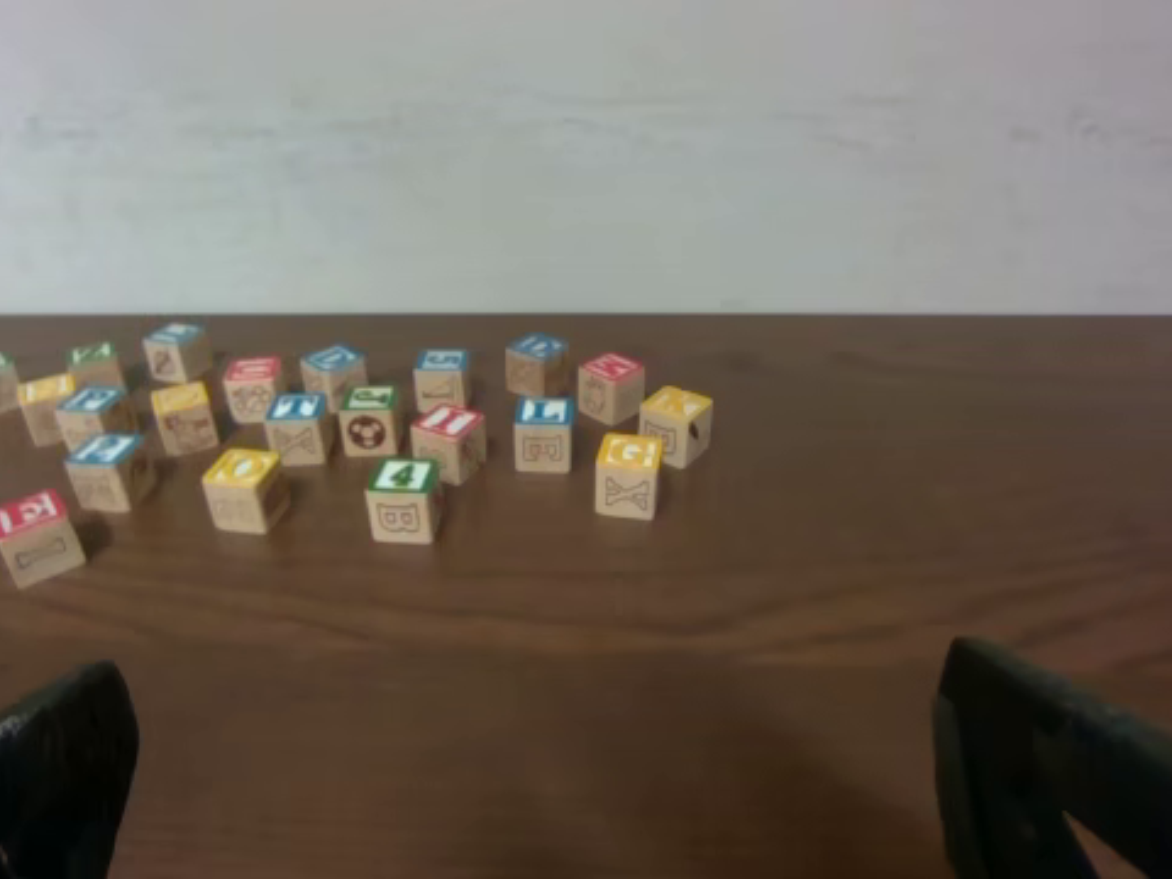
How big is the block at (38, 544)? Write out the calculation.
True size ≈ 3.9 cm
Edges: (20, 498), (50, 575)
Apparent size = √((50 - 20)² + (575 - 498)²) = 83 px
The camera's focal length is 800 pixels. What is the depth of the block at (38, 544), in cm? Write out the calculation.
Distance from the camera = focal length × true size / apparent size = 800 × 3.9 / 83 = 37.6 cm
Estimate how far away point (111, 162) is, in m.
0.587
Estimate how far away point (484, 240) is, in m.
0.597
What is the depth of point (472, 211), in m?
0.586
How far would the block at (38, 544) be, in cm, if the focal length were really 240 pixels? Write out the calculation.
Distance from the camera = focal length × true size / apparent size = 240 × 3.9 / 83 = 11.3 cm
